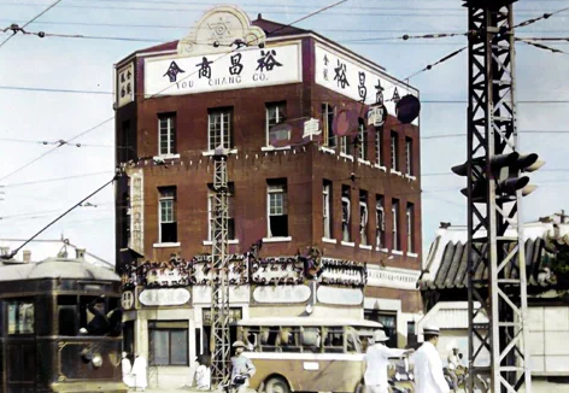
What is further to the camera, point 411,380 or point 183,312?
point 183,312

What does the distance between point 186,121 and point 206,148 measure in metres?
1.03

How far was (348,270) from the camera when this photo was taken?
35.9 m

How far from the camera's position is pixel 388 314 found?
38.3 metres

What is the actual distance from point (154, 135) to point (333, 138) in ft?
17.9

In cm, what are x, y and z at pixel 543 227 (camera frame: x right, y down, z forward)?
(637, 77, 2577)

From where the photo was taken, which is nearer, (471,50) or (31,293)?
(471,50)

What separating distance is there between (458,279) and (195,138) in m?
9.53

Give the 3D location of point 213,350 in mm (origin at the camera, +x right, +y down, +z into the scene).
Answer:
(-2198, 4808, 31704)

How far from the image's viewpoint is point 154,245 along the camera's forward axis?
3454 centimetres

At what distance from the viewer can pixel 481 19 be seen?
1494 cm

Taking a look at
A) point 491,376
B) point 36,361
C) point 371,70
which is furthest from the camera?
point 371,70

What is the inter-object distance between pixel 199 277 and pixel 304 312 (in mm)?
3803

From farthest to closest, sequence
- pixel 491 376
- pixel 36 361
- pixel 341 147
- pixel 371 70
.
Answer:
pixel 341 147 > pixel 371 70 > pixel 36 361 > pixel 491 376

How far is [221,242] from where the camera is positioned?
1318 inches

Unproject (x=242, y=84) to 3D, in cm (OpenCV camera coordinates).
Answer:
(-115, -308, 2838)

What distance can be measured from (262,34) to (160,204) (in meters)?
11.7

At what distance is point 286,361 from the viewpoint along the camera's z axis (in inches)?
1008

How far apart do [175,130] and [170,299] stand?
756cm

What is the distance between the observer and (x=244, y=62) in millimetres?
28506

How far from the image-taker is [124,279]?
3558cm

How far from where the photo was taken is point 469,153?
49.0 feet

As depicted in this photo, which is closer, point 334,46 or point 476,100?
point 476,100
